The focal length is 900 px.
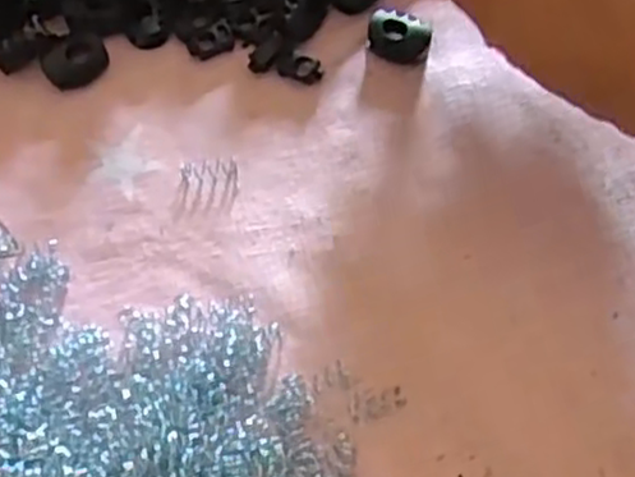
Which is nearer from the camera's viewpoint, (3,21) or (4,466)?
(4,466)

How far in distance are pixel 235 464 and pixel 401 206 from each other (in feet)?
0.325

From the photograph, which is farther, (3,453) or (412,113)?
(412,113)

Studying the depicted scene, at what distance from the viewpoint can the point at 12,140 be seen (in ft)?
1.006

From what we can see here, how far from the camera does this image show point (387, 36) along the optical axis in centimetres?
30.5

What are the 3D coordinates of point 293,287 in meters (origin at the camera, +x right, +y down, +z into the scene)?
(-0.008, 0.016, 0.291)

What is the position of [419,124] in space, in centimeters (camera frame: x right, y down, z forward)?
(3.5, -3.9, 30.5)

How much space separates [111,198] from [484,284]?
0.414 feet

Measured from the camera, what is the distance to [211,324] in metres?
0.284

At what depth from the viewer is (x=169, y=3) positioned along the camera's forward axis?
311mm

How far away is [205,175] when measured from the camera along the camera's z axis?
0.301m

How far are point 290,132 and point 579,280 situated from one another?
0.108m

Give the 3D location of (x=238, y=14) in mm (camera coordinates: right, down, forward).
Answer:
(-27, -77, 312)

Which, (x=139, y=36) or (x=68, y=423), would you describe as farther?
(x=139, y=36)

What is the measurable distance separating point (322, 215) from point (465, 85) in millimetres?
67

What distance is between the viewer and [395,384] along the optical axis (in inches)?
11.08

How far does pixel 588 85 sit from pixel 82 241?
16.5 cm

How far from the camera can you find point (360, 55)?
12.30 inches

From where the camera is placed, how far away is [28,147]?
1.003 ft

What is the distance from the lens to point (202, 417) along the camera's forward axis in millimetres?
271
